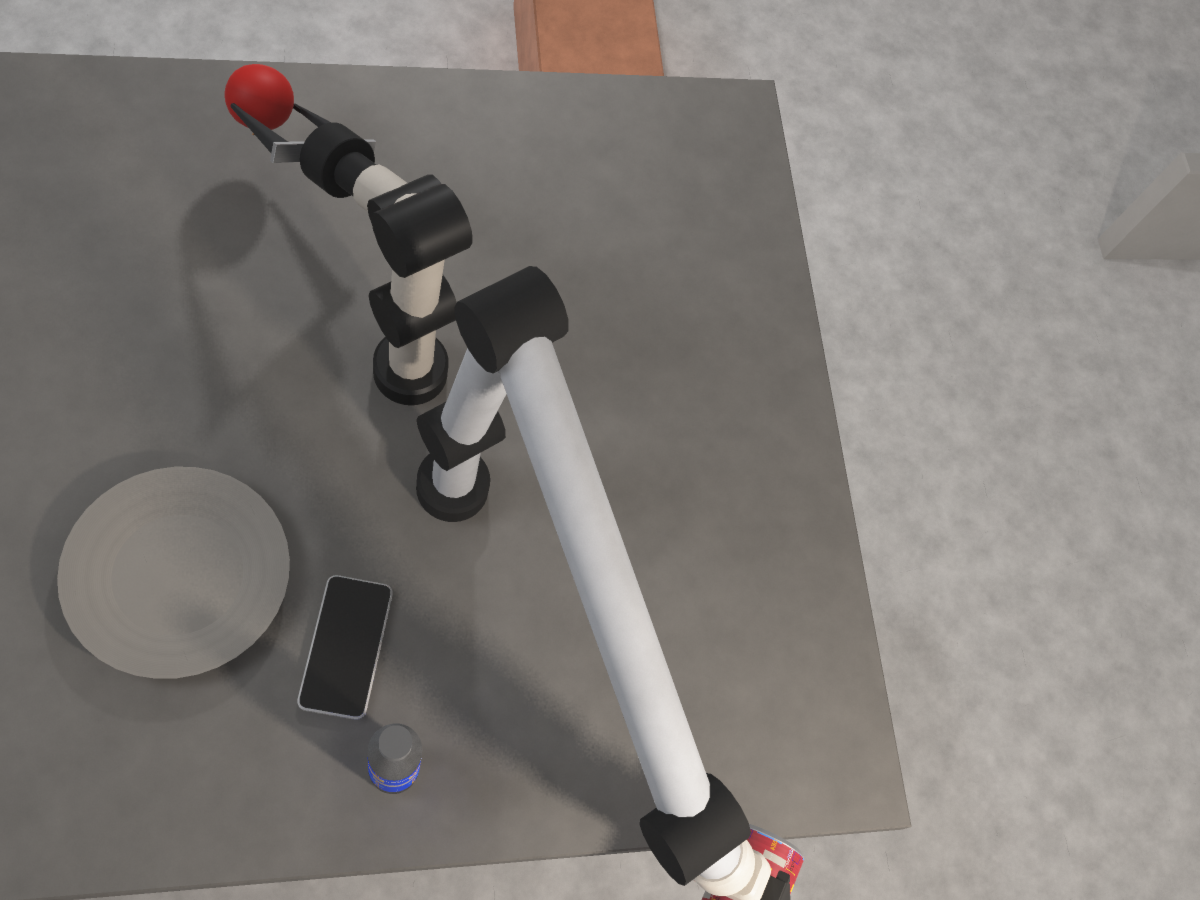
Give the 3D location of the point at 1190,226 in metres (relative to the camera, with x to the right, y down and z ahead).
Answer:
(1.284, -0.486, 2.657)

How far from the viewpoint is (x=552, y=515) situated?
95.5 centimetres

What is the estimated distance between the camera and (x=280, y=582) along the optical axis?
1279mm

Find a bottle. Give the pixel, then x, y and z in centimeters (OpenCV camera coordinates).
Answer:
(394, 758), at (-18.5, 27.8, 110.0)

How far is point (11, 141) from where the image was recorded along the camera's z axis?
57.27 inches

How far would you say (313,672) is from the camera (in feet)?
4.128

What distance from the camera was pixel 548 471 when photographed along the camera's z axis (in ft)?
3.091

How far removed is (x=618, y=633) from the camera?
37.42 inches

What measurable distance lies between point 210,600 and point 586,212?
2.167 feet

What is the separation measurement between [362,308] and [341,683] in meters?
0.447

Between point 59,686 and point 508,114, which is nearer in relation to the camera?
point 59,686

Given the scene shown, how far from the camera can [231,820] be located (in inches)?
47.13

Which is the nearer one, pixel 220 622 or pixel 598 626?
pixel 598 626

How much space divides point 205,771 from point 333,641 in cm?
17.6

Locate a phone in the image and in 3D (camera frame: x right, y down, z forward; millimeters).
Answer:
(345, 648), at (-265, 207, 1273)

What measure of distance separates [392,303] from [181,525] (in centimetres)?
33.4

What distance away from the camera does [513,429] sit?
4.635 feet

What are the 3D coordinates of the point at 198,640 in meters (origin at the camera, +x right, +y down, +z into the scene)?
(-0.411, 0.195, 1.252)
